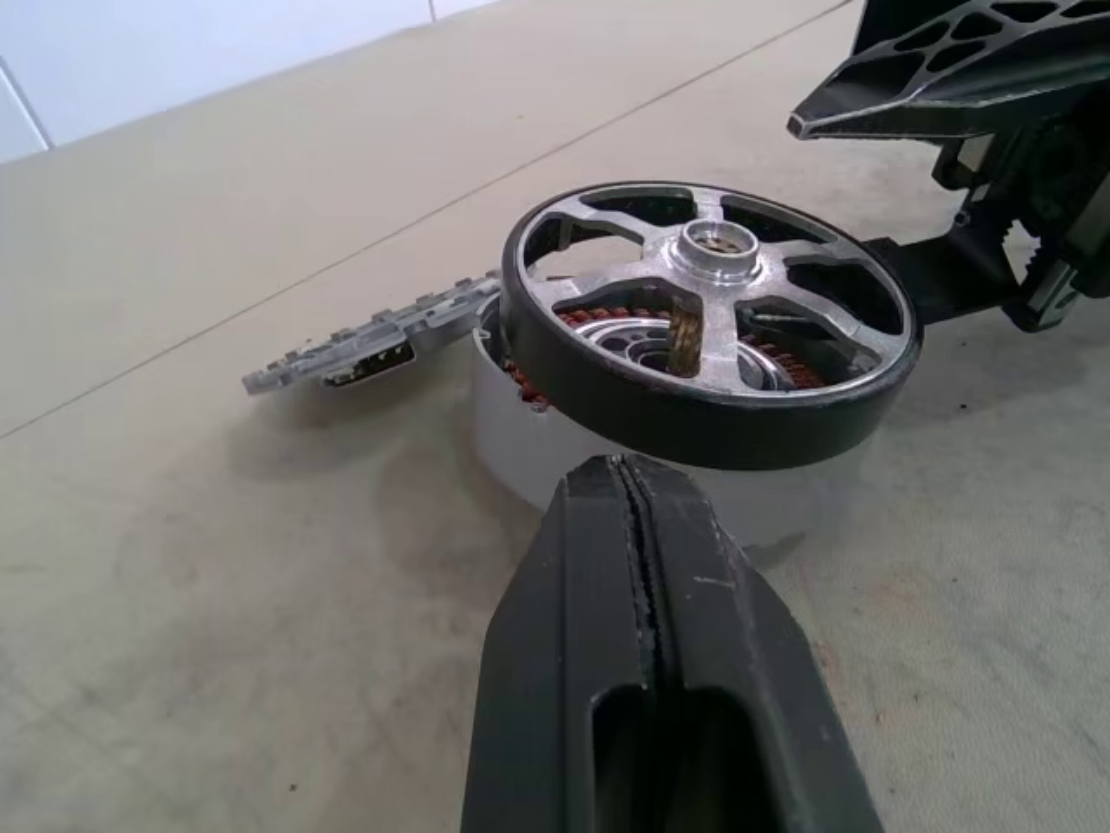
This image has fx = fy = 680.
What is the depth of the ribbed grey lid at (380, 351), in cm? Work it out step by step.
Actual span ~ 1.5 cm
Edge pixels: (367, 321), (388, 370)
Span in pixels = sqrt((388 - 367)**2 + (370 - 321)**2) = 53 px
Depth = focal length * actual span / span in pixels = 680 * 1.5 / 53 = 19.2 cm
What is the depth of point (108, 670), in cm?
14.6
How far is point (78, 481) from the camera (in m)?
0.19
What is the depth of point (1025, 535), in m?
0.16
